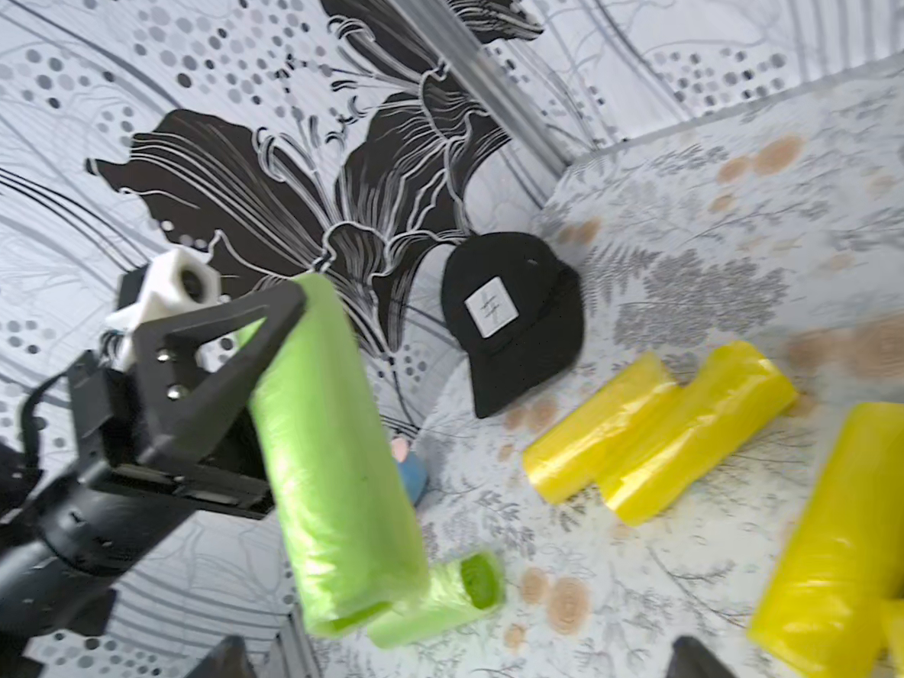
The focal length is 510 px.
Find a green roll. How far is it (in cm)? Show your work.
Location: (350, 529)
Endpoints: (298, 322), (372, 616)
Size in the image = √((372 - 298)² + (616 - 322)²) = 303 px
Actual size ≈ 11.6 cm
Depth = focal length · actual size / size in the image = 510 · 11.6 / 303 = 19.5 cm
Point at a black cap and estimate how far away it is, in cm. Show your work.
Location: (508, 290)
Endpoints: (490, 233), (540, 384)
Size in the image = √((540 - 490)² + (384 - 233)²) = 159 px
Actual size ≈ 18.2 cm
Depth = focal length · actual size / size in the image = 510 · 18.2 / 159 = 58.4 cm
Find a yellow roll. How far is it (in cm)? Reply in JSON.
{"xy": [849, 560], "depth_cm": 23.9}
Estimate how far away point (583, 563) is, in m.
0.402
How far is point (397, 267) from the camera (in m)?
0.730
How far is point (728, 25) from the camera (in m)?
0.499
